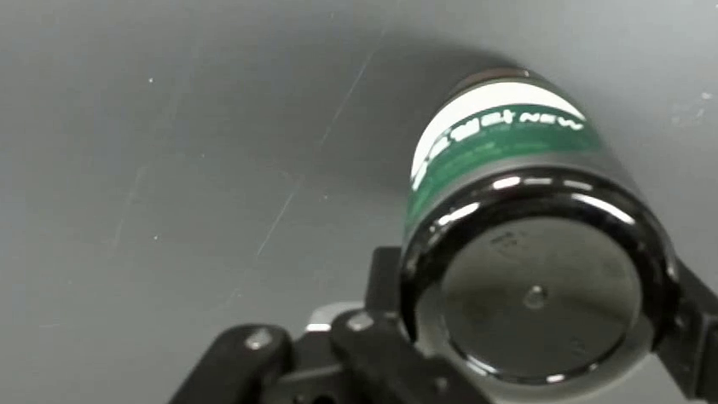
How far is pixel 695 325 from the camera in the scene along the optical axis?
0.417 ft

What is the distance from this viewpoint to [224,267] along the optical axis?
0.938 feet

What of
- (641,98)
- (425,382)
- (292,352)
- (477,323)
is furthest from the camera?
(641,98)

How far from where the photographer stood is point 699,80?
8.80 inches

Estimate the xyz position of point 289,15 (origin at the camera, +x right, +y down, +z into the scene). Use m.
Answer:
(-0.025, -0.068, 0.234)

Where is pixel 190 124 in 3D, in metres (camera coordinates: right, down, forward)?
(-0.067, -0.031, 0.258)

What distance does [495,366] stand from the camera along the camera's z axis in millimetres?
141

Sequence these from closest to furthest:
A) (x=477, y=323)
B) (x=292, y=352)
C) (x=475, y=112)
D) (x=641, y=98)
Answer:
(x=292, y=352), (x=477, y=323), (x=475, y=112), (x=641, y=98)

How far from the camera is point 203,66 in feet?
0.81

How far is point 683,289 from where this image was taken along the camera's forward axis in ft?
0.44

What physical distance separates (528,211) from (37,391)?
0.30m

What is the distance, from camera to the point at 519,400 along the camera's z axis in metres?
0.14

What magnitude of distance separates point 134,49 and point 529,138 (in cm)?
16.8

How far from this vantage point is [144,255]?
28.8 centimetres

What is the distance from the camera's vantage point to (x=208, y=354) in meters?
0.11

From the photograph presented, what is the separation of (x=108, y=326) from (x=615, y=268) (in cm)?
25.4

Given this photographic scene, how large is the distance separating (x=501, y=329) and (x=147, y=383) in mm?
238

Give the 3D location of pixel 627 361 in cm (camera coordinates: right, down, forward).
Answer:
(6.1, 3.6, 13.7)

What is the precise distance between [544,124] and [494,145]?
0.02 m

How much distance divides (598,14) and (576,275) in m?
0.13

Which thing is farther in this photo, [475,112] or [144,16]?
[144,16]

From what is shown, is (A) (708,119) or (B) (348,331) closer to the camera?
(B) (348,331)
